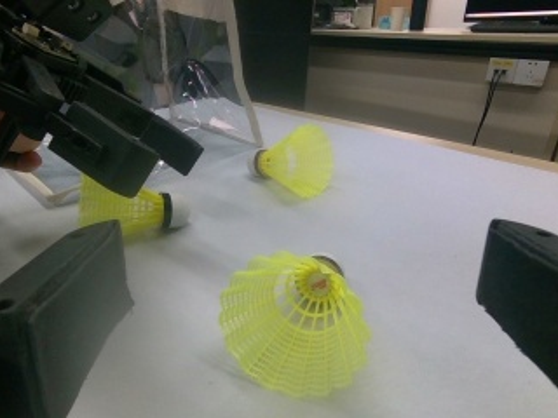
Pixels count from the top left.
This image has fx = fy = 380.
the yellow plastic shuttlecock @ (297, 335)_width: 6.2 cm
